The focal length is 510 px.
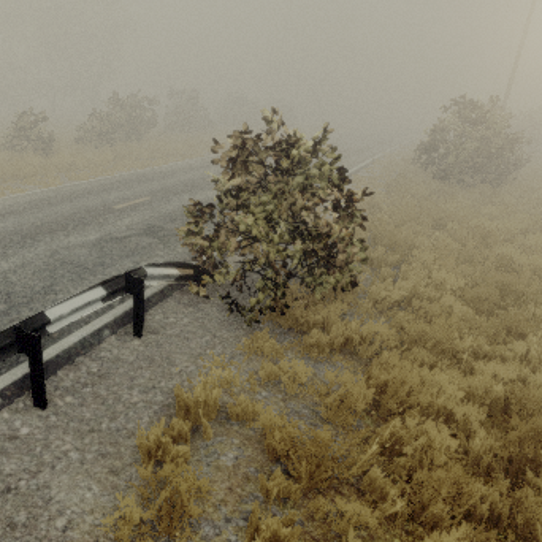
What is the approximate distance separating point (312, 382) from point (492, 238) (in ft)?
26.5

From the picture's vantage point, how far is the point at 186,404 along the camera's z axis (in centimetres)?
490

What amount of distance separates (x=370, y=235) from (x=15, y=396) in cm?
1020

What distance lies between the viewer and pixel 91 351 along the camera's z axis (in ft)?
20.2

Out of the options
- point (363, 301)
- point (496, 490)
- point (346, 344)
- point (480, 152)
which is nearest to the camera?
point (496, 490)

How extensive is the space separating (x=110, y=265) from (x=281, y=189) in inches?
145

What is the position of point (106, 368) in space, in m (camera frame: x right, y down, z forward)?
(-2.00, 1.19, 5.85)

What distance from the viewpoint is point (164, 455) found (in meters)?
4.40

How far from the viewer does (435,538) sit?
12.4 ft

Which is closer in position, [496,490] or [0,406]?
[496,490]

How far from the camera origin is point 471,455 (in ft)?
16.9

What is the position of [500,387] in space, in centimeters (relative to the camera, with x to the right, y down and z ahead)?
(256, 136, 604)

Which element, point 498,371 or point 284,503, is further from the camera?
point 498,371

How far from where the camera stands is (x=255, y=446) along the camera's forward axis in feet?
15.8

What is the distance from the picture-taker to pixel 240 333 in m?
7.19

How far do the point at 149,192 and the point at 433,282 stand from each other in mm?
9243

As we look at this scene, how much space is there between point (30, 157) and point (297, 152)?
627 inches

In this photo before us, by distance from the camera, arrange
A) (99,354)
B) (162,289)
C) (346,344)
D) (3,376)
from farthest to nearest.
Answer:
1. (162,289)
2. (346,344)
3. (99,354)
4. (3,376)

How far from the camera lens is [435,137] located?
22.3 meters

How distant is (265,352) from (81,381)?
2347mm

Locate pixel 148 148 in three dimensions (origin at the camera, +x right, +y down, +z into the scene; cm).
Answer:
(-705, -680, 2861)

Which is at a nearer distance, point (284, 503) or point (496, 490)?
point (284, 503)
